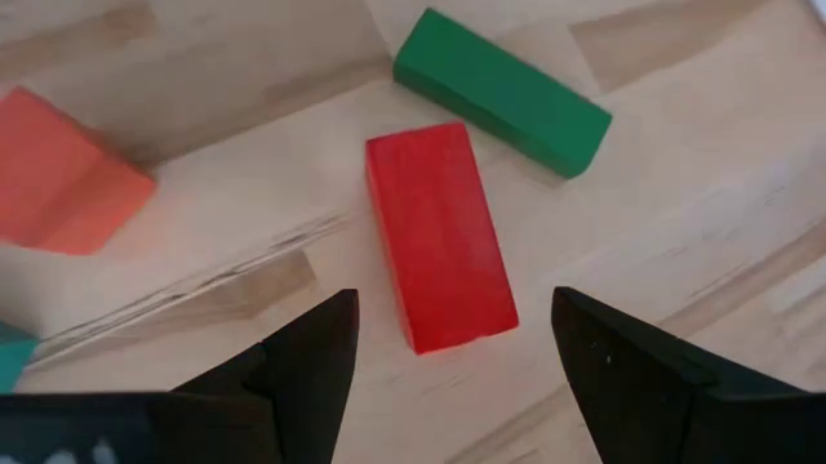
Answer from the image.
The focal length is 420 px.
[INFO] the green rectangular block at (x=501, y=89) lateral side vs the fingertips: right
[INFO] the flat-lying red rectangular wooden block at (x=439, y=235) distance (gripper tips): 0.8 in
[INFO] the orange-coral block at (x=58, y=174) left-right offset from the gripper axis: left by 3.9 in
[INFO] the green rectangular block at (x=501, y=89) forward offset from fingertips along the gripper's pointing direction: 2.0 in
